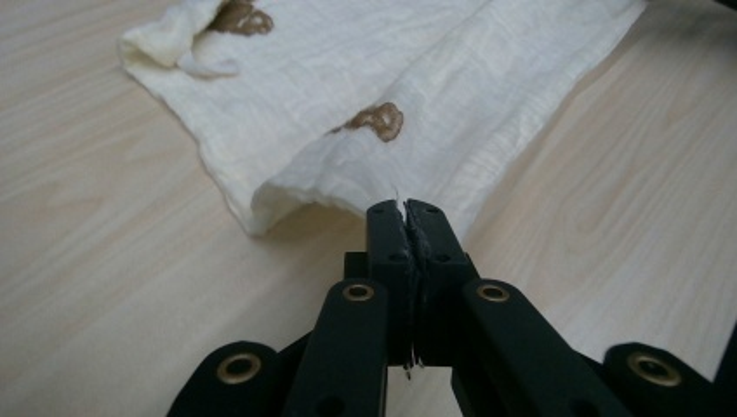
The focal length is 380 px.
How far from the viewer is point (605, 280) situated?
16.7cm

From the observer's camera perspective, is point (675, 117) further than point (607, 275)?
Yes

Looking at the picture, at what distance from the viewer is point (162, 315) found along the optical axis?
146 millimetres

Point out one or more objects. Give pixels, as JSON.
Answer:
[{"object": "folded hem", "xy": [365, 185]}]

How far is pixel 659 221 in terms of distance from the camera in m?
0.185

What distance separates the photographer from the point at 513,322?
63mm

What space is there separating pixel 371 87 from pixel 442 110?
4.3 centimetres

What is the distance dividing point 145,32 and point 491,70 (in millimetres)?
201

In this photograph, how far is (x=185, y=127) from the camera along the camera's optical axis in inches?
7.53

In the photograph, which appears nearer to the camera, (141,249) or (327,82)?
(141,249)

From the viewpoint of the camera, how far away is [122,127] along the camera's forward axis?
18.9 cm

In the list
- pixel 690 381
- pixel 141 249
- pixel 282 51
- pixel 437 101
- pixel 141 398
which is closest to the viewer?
pixel 690 381

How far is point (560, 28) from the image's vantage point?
10.01 inches

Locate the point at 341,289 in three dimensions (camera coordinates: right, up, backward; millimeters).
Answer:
(-5, -16, -74)

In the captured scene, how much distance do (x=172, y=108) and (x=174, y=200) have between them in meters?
0.057

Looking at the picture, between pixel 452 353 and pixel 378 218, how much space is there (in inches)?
1.47

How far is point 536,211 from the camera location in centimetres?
18.2

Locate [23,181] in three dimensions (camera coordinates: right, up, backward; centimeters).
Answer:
(-15.7, 1.2, -17.0)
